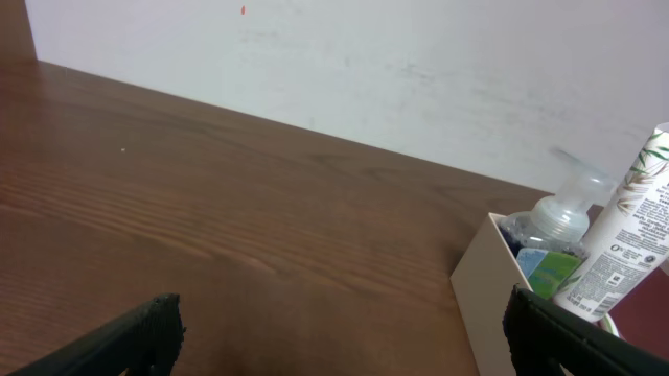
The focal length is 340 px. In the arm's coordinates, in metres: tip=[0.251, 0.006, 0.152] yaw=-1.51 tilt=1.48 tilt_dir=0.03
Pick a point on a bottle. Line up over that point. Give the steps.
Bottle: pixel (625, 240)
Going straight down, the gripper lands: below the picture
Offset right in the picture ~ 0.267 m
Offset up in the picture ~ 0.156 m
Picture right, in the arm's axes = (cos(yaw), sin(yaw)) = (cos(-1.51), sin(-1.51)) = (0.061, -0.998)
Picture up, in the arm's axes = (-sin(yaw), cos(yaw)) = (0.998, 0.061)
Move = offset right * picture right + offset up * picture up = 0.267 * (0.061, -0.998) + 0.156 * (0.998, 0.061) = (0.172, -0.257) m
New position = tip + move = (0.251, 0.006) + (0.172, -0.257) = (0.423, -0.251) m
Distance to move = sqrt(0.172**2 + (-0.257)**2) = 0.309 m
Lined up before moving (within 0.02 m)? 0.309 >= 0.02, so no
